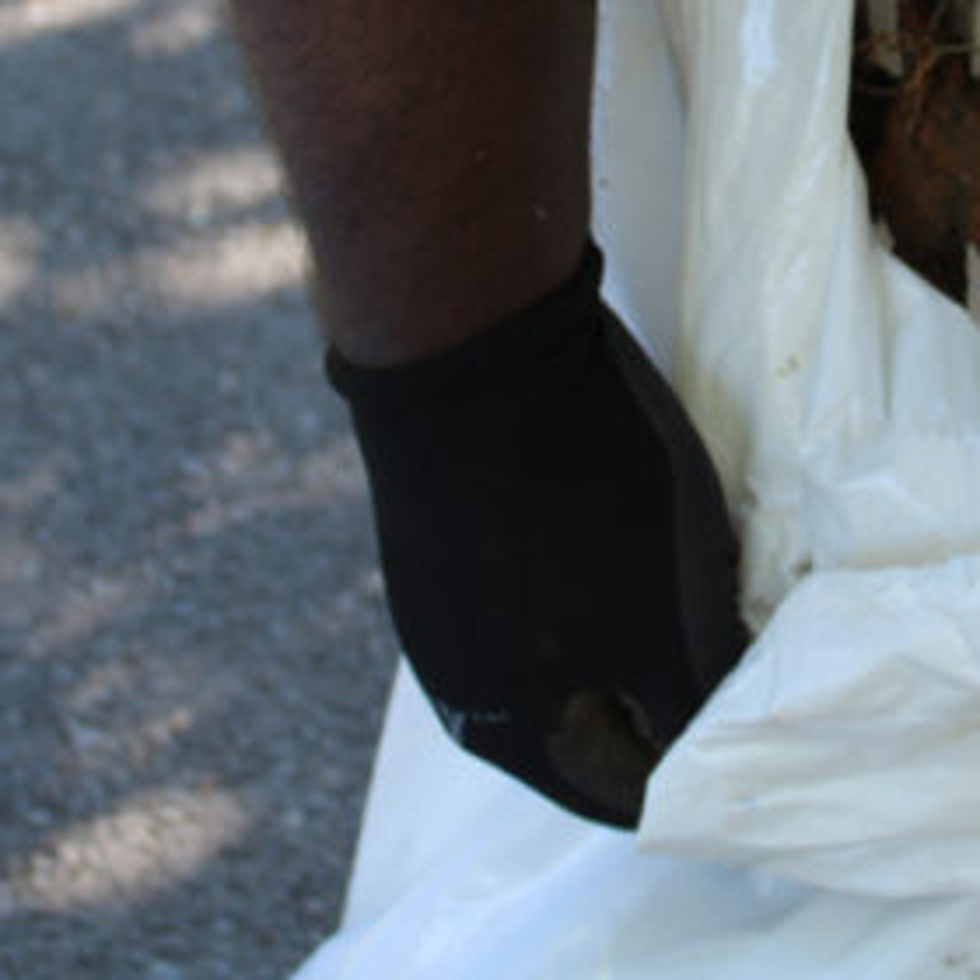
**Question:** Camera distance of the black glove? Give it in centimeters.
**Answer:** 99.2 cm

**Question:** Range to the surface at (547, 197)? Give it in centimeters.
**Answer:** 97.4 cm

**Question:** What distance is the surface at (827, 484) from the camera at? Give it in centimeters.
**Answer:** 101.2 cm

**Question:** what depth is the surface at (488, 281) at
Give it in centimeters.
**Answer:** 96.8 cm

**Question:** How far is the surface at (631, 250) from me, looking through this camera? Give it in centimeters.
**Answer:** 108.8 cm

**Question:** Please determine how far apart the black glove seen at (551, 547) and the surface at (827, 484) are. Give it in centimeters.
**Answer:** 6.7 cm

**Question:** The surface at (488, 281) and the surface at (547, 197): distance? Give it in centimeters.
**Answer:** 2.3 cm

